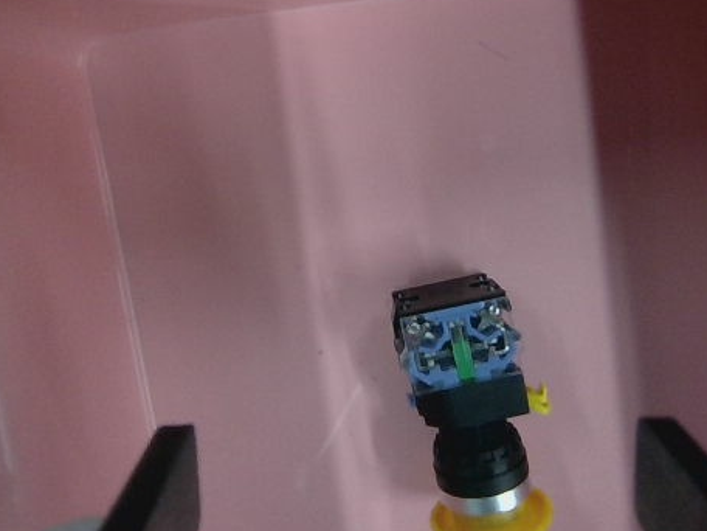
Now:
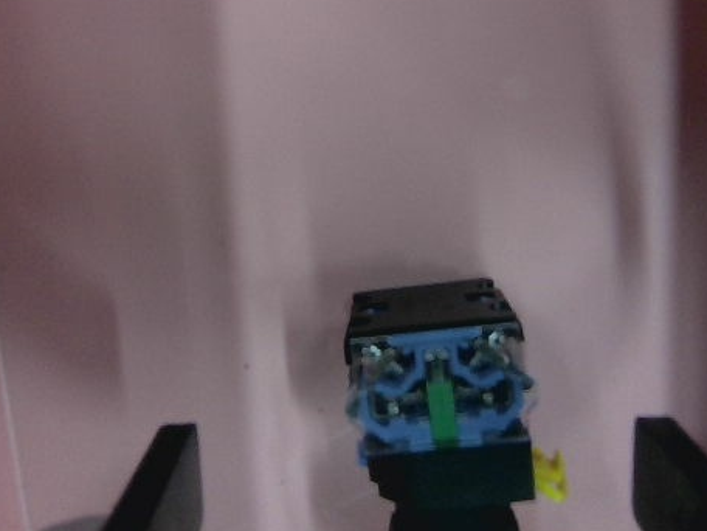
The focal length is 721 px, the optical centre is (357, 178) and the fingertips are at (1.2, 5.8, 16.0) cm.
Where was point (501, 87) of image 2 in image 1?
[477, 144]
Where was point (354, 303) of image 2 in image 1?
[394, 298]
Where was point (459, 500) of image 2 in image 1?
[480, 418]
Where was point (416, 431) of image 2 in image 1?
[447, 375]
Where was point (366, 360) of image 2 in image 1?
[411, 332]
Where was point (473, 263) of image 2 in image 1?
[471, 264]
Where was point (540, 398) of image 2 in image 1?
[526, 345]
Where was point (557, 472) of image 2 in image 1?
[542, 396]
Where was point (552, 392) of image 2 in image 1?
[534, 341]
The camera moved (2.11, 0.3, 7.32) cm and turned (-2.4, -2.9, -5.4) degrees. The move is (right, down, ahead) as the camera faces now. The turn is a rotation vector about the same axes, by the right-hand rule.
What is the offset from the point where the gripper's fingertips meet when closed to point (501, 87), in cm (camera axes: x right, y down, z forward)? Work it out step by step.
Match in image 1: (477, 144)
Lens distortion: small
Without the rotation = (477, 144) rotated by (2.4, 2.9, 5.4) degrees = (519, 127)
Disparity in y = 127 - 87 = 40 px
Pixels from centre = 127 - 178 = -51 px
Depth = (focal length · move down - pixels from centre · move ahead) / disparity = (721 · 0.3 - (-51) · 7.32) / 40 = (216.3 - (-373.32)) / 40 = 589.62 / 40 = 14.7 cm
Right of the camera = (x - centre x) · depth / focal length = (501 - 357) · 14.7 / 721 = 2.9 cm
Down from the camera = (y - centre y) · depth / focal length = (87 - 178) · 14.7 / 721 = -1.9 cm
From the fingertips = (right, down, depth) - fingertips = (2.9, -1.9, 14.7) - (1.2, 5.8, 16.0) = (1.7, -7.7, -1.3) cm
Is that point where the fingertips would close? no
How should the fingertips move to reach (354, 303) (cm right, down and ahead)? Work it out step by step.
Match in image 1: (394, 298)
Lens distortion: small
Without the rotation = (394, 298) rotated by (2.4, 2.9, 5.4) degrees = (420, 272)
Disparity in x = 420 - 354 = 66 px
Pixels from centre = 420 - 357 = 63 px
Depth = (focal length · move right - pixels from centre · move ahead) / disparity = (721 · 2.11 - 63 · 7.32) / 66 = (1521.31 - 461.16) / 66 = 1060.15 / 66 = 16.1 cm
Right of the camera = (x - centre x) · depth / focal length = (354 - 357) · 16.1 / 721 = -0.1 cm
Down from the camera = (y - centre y) · depth / focal length = (303 - 178) · 16.1 / 721 = 2.8 cm
From the fingertips = (right, down, depth) - fingertips = (-0.1, 2.8, 16.1) - (1.2, 5.8, 16.0) = (-1.3, -3.0, 0.1) cm
Is that point where the fingertips would close? no
